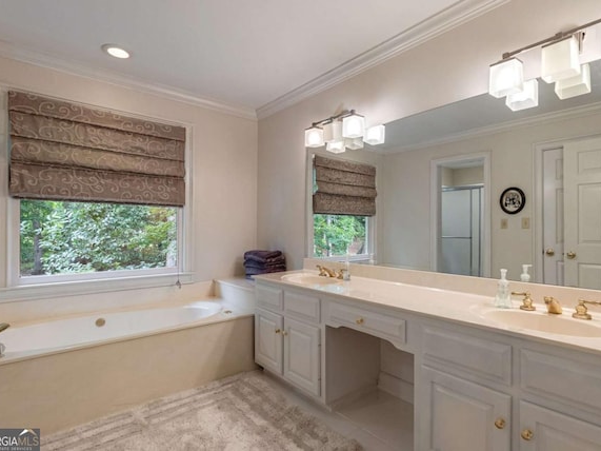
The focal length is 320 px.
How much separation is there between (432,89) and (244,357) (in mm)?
2445

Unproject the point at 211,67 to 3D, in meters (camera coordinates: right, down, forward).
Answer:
(-0.71, -1.26, 2.60)

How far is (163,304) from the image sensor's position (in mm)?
3030

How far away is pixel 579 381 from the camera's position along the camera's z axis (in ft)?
3.33

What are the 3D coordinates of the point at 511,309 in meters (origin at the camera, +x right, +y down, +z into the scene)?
(0.98, 0.39, 1.48)

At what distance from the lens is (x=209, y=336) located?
2.55 meters

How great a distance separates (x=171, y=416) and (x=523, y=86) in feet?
8.97

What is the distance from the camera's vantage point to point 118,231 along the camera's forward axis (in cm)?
292

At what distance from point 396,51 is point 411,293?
160cm

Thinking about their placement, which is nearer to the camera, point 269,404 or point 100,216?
point 269,404

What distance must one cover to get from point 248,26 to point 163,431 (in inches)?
98.7

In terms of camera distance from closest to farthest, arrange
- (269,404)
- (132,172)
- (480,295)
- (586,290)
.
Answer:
(586,290) → (480,295) → (269,404) → (132,172)

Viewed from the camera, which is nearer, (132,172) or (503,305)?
(503,305)

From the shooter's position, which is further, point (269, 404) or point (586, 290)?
point (269, 404)

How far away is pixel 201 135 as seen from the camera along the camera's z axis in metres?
3.26

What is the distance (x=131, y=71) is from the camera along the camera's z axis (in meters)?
2.70

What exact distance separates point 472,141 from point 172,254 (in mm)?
2725

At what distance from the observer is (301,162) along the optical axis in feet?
9.81

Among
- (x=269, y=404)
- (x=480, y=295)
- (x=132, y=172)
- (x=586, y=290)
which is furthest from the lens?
(x=132, y=172)

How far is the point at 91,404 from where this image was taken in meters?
2.05

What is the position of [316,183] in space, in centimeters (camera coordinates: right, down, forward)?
(14, -37, 286)

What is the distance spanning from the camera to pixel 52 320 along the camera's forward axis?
2.50 meters

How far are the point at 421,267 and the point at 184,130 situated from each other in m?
2.48
